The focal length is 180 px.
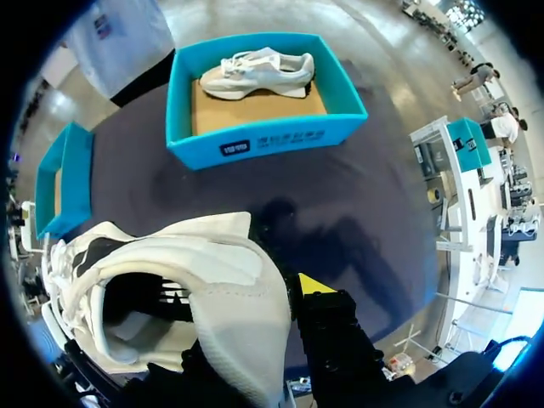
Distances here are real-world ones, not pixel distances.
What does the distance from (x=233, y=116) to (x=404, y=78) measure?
273.1cm

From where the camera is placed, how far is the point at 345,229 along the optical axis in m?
0.41

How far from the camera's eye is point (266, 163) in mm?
396

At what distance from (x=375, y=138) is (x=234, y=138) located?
40.5 centimetres

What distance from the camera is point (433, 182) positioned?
37.70 inches

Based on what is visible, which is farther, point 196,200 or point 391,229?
point 391,229

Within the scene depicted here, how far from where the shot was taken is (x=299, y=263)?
39.2 cm

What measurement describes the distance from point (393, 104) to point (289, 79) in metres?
0.42

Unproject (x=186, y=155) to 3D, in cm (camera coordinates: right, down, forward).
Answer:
(-17.5, -9.7, 27.9)

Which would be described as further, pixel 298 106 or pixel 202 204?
pixel 298 106

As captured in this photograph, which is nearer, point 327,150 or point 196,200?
point 196,200

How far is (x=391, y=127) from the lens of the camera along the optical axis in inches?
18.42

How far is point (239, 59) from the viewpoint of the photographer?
0.999ft

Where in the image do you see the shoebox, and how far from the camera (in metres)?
(256, 144), 0.323 metres

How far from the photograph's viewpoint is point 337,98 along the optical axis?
362 mm

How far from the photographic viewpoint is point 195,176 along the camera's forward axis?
36.9 centimetres

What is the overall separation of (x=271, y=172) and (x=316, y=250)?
0.675ft

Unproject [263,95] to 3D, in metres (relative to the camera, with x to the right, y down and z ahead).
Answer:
(-0.055, -0.299, 0.403)
